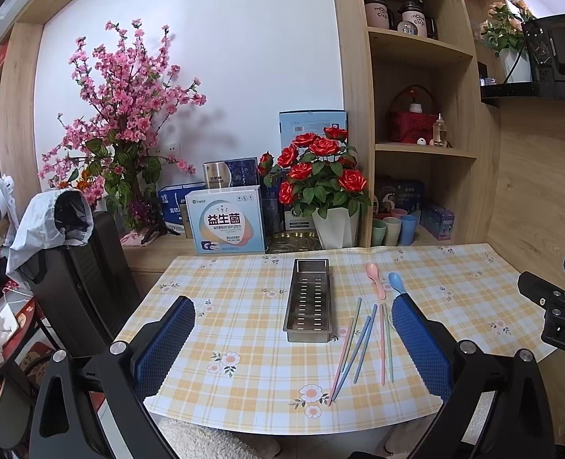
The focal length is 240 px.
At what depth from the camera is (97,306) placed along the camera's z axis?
24.23 inches

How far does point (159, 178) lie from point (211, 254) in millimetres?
531

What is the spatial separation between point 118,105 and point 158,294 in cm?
74.3

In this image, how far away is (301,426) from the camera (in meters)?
0.285

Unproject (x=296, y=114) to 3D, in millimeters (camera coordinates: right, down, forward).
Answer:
(52, -453, 887)

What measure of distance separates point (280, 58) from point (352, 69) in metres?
0.350

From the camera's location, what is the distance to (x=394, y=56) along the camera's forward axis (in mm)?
683

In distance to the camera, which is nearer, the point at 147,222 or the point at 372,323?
the point at 372,323

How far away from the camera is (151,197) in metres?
1.035

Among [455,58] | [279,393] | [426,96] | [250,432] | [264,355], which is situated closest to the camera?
[250,432]

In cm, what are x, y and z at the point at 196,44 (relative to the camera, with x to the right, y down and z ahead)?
(-41.1, -85.6, 83.8)

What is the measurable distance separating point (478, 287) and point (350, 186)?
48.4 centimetres

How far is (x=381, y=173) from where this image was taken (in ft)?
3.292

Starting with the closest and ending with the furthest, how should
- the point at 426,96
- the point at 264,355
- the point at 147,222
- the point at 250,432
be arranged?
the point at 250,432, the point at 264,355, the point at 426,96, the point at 147,222

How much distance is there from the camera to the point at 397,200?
977 mm

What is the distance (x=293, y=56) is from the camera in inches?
33.48

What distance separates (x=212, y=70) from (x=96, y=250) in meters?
0.877

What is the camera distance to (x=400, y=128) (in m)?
0.816

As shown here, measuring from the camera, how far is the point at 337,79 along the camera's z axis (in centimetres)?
88.0

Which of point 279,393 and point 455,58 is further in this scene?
point 455,58

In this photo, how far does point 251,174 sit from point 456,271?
798 millimetres

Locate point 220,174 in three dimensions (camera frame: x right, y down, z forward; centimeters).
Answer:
(-24.1, -21.3, 90.7)

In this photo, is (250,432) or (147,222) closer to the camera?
(250,432)
